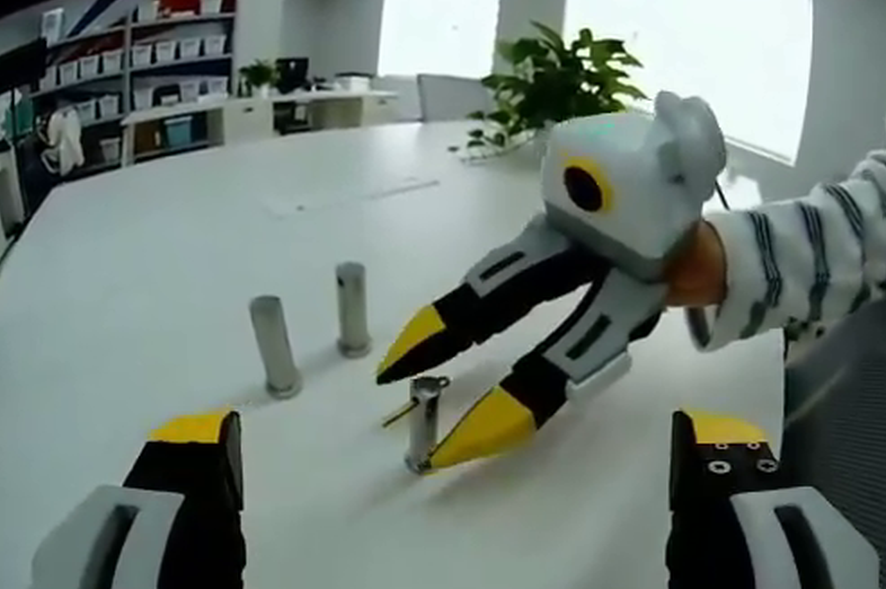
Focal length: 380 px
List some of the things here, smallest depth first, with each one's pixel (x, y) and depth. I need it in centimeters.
- silver metal cylinder: [425, 392]; 14.8 cm
- silver metal cylinder: [283, 378]; 20.4 cm
- silver metal cylinder: [351, 277]; 22.8 cm
- green potted plant: [550, 79]; 82.0 cm
- gray chair: [441, 97]; 144.3 cm
- green potted plant: [259, 76]; 274.7 cm
- white storage bin: [166, 49]; 333.2 cm
- white storage bin: [212, 45]; 375.8 cm

